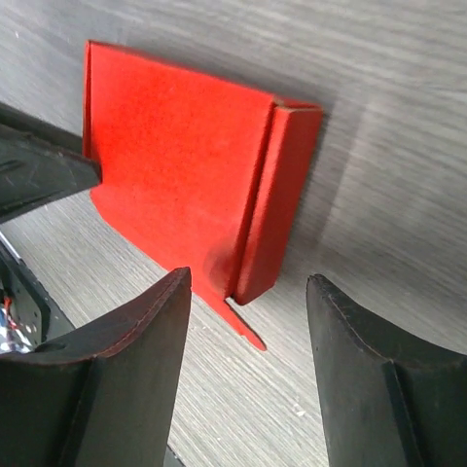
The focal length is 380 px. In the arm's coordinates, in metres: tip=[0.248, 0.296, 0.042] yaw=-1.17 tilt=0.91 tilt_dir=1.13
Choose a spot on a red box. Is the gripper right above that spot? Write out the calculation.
Red box: at (204, 156)
Going straight down, the gripper lands at: (247, 279)
Error right in the picture ≈ -0.016 m
Error up in the picture ≈ 0.047 m
Picture right, in the arm's axes = (cos(yaw), sin(yaw)) = (cos(-1.17), sin(-1.17)) = (0.390, -0.921)
Picture up, in the arm's axes = (-sin(yaw), cos(yaw)) = (0.921, 0.390)
Move = error right × picture right + error up × picture up = -0.016 × (0.390, -0.921) + 0.047 × (0.921, 0.390) = (0.037, 0.033) m
Goal = tip + move = (0.248, 0.296) + (0.037, 0.033) = (0.285, 0.329) m
Distance to move = √(0.037² + 0.033²) = 0.050 m
Lined up (within 0.02 m)? 0.050 ≥ 0.02, so no
